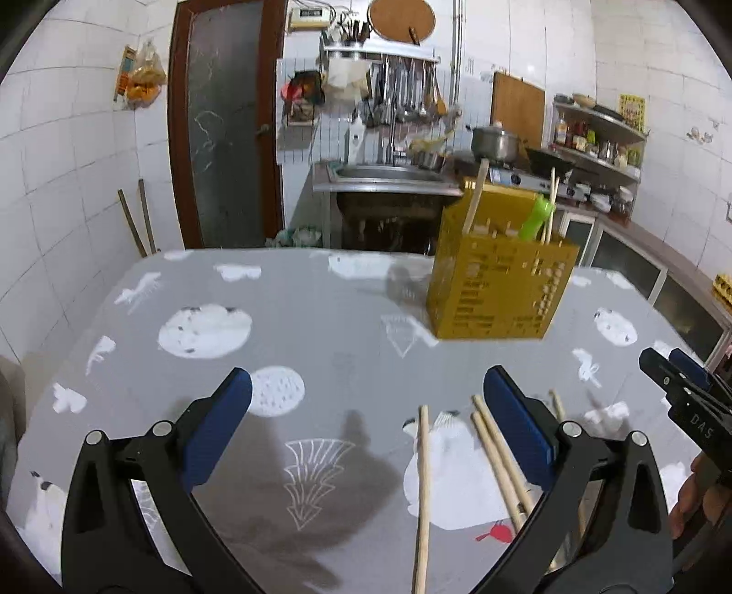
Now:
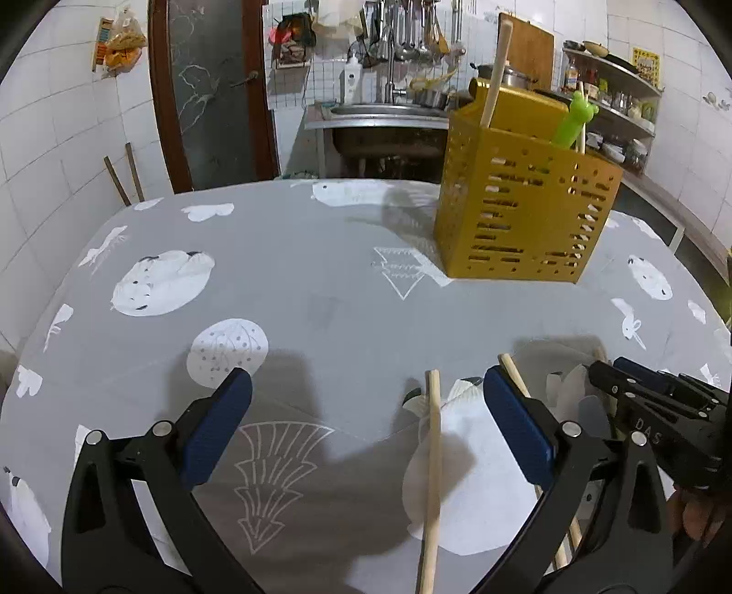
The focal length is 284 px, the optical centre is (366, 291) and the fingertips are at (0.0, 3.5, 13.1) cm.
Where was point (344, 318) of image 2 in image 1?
[359, 369]
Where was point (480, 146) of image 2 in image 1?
[461, 245]
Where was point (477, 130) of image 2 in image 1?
[459, 233]
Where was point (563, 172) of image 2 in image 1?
[525, 259]
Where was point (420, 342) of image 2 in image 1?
[414, 387]
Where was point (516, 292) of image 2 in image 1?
[489, 349]
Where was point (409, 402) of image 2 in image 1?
[406, 427]
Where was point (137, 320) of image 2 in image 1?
[186, 360]
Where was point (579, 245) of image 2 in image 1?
[540, 311]
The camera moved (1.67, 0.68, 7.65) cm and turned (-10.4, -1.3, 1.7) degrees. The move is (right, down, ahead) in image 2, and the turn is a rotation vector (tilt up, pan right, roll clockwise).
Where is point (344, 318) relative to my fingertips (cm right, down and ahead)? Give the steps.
Match in image 1: (359, 369)
Lens distortion: small
Corrected for the turn = (359, 369) rotated by (10.4, 1.3, -1.7) degrees = (367, 316)
Shift in x = 367 − 344 = 23 px
Pixels from centre = 367 − 366 = 1 px
Depth = (focal length × move right − pixels from centre × move ahead) ÷ shift = (284 × 1.67 − 1 × 7.65) ÷ 23 = (474.28 − 7.65) ÷ 23 = 466.63 ÷ 23 = 20.3 cm
Right of the camera = (x − centre x) × depth ÷ focal length = (344 − 366) × 20.3 ÷ 284 = -1.6 cm
Down from the camera = (y − centre y) × depth ÷ focal length = (318 − 291) × 20.3 ÷ 284 = 1.9 cm
Offset = (right, down, depth) − fingertips = (-1.6, 1.9, 20.3) − (0.0, 3.5, 13.1) = (-1.6, -1.6, 7.2) cm
Is that point where the fingertips would close? no
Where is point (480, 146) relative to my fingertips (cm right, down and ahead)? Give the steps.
Match in image 1: (461, 245)
Lens distortion: too large to triangulate
Depth by eye ≈ 15.5 cm
Right of the camera ≈ 7.4 cm
Down from the camera ≈ -9.4 cm
Offset = (right, down, depth) − fingertips = (7.4, -9.4, 15.5) − (0.0, 3.5, 13.1) = (7.4, -12.9, 2.4) cm
Is that point where the fingertips would close? no
